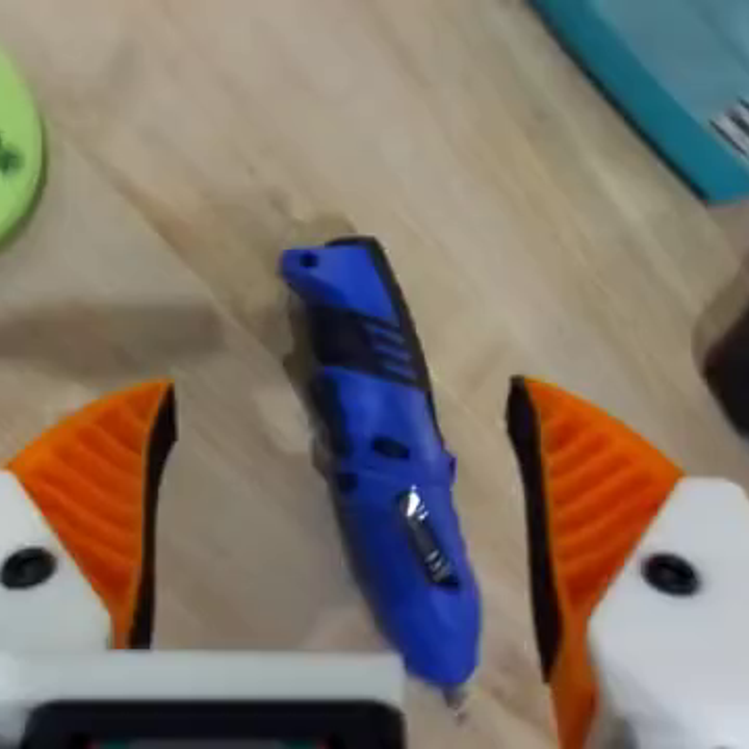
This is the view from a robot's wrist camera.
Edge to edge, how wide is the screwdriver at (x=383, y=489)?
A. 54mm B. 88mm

A.

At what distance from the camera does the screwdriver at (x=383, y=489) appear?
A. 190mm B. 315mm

B.

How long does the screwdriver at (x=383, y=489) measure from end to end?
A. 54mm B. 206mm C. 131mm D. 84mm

B.

